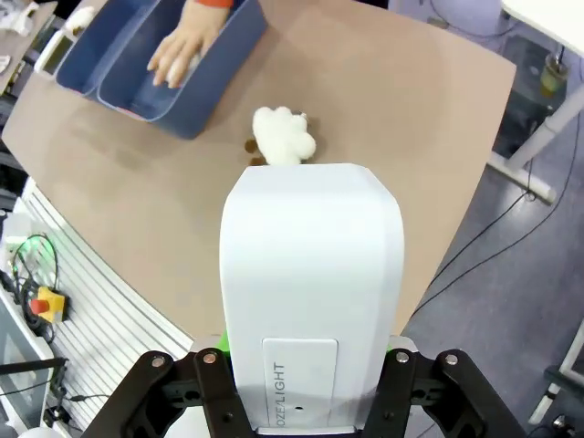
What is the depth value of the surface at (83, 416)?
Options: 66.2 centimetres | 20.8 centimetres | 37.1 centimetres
66.2 centimetres
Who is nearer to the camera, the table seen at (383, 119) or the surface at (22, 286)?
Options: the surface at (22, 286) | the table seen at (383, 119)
the table seen at (383, 119)
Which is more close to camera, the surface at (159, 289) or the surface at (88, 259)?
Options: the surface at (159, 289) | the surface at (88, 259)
the surface at (159, 289)
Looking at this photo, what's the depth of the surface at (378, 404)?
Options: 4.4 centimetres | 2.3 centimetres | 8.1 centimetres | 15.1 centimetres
8.1 centimetres
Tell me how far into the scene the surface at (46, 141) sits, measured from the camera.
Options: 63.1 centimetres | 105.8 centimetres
63.1 centimetres
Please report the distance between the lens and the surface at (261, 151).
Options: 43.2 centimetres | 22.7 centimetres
43.2 centimetres
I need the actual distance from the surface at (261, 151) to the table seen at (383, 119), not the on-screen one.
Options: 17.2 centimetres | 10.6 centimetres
17.2 centimetres
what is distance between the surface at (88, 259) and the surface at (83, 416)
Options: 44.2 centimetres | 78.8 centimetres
44.2 centimetres
